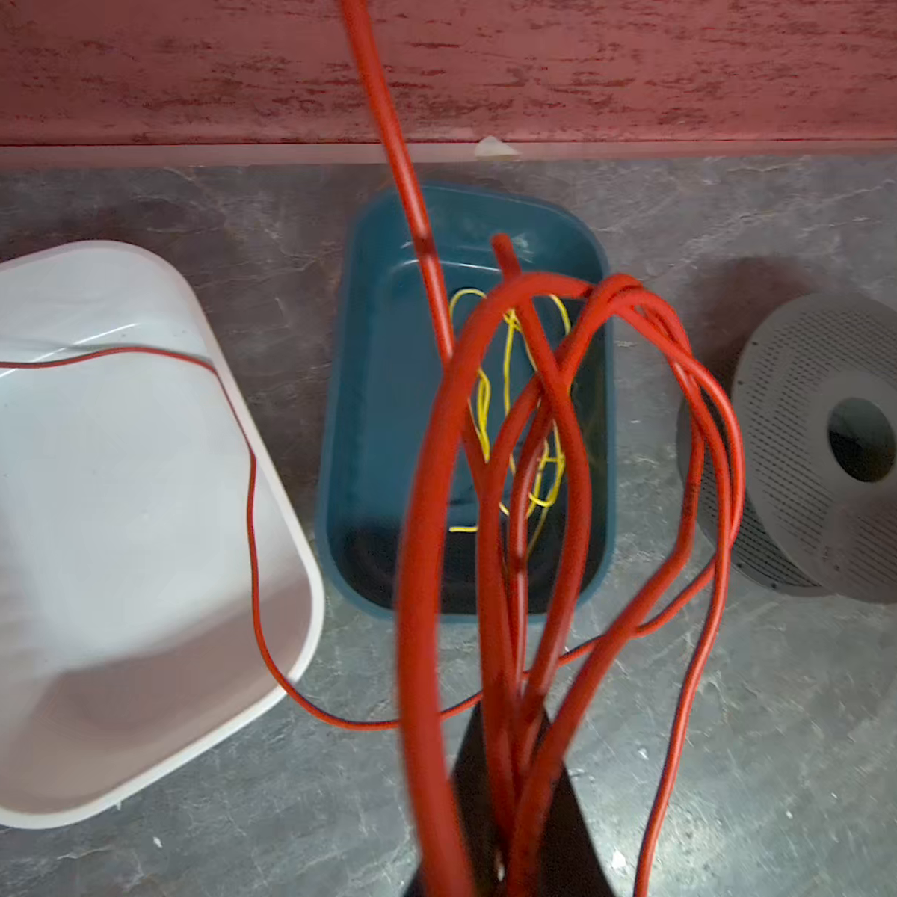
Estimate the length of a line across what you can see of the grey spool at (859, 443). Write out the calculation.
Physical size ≈ 19.6 cm
Opposite edges: (836, 295), (885, 602)
Size in the image = √((885 − 836)² + (602 − 295)²) = 311 px
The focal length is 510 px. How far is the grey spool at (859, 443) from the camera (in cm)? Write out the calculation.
Depth = focal length × physical size ÷ size in the image = 510 × 19.6 ÷ 311 = 32.1 cm
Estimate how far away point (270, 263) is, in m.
0.35
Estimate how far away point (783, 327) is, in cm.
34.3
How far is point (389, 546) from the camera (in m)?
0.32
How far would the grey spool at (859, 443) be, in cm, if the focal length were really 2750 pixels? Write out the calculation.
Depth = focal length × physical size ÷ size in the image = 2750 × 19.6 ÷ 311 = 173.3 cm
